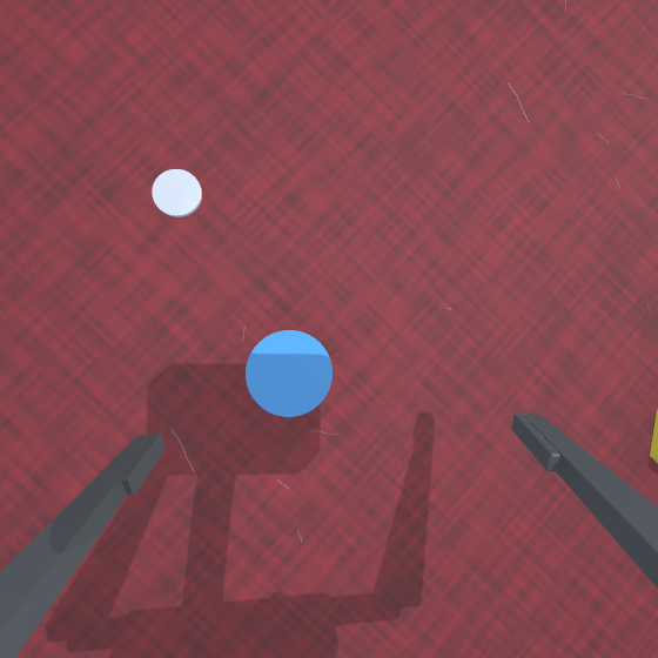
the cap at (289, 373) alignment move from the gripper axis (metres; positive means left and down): (0.016, -0.006)
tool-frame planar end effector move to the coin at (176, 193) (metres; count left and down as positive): (0.067, -0.066)
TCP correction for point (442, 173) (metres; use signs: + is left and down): (-0.052, -0.075)
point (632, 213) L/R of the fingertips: right
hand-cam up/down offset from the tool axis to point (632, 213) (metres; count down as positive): -0.057
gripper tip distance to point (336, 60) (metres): 0.164
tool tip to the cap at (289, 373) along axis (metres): 0.024
